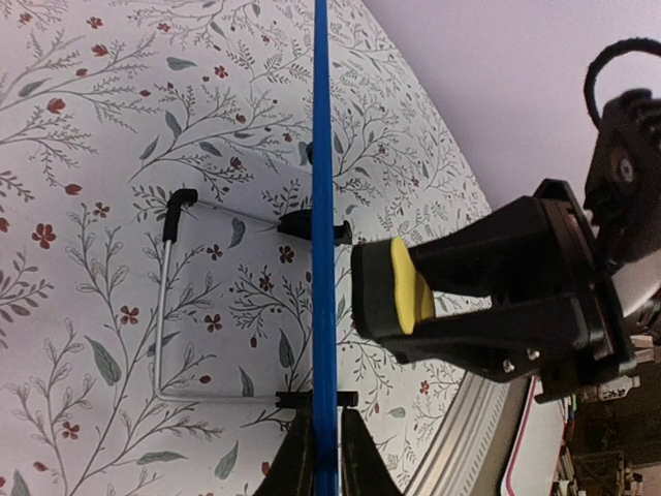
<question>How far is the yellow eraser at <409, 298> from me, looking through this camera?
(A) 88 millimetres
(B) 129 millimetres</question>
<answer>B</answer>
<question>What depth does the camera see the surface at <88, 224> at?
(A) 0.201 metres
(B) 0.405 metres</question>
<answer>A</answer>
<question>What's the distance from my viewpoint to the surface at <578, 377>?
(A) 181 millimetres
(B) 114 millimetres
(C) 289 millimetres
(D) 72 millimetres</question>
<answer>B</answer>
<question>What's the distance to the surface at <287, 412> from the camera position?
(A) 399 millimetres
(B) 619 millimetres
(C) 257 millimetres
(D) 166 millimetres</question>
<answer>C</answer>
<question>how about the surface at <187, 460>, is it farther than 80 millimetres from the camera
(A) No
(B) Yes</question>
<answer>B</answer>
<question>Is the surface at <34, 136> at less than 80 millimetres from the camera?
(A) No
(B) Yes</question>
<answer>A</answer>
